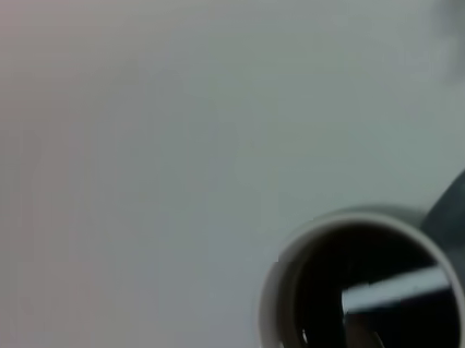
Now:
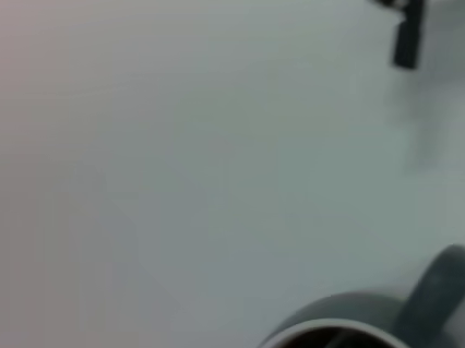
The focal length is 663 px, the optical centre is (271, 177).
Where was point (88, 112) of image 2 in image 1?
[133, 29]
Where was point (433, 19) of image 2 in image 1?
out of view
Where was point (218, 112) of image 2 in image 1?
[258, 29]
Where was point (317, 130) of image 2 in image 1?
[354, 47]
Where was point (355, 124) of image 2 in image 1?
[392, 42]
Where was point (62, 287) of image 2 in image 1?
[104, 195]
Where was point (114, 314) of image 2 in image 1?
[151, 222]
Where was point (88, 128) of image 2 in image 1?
[132, 44]
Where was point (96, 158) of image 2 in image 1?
[139, 73]
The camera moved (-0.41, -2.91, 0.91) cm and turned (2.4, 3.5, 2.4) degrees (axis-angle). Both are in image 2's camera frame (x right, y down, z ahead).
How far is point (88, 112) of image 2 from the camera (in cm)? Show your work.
Match in image 1: (133, 29)
Lens distortion: small
Corrected for the turn = (133, 29) rotated by (-2.4, -3.5, -2.4) degrees = (86, 63)
Parallax in y = 63 - 112 = -49 px
Pixels from centre = 63 - 177 = -114 px
Depth = (focal length * move down - pixels from centre * move ahead) / parallax = (663 * (-2.91) - (-114) * 0.91) / (-49) = (-1929.33 - (-103.74)) / (-49) = -1825.59 / (-49) = 37.3 cm
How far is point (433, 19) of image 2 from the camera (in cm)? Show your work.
Match in image 1: out of view, so can't triangulate
Estimated depth ≈ 32.2 cm
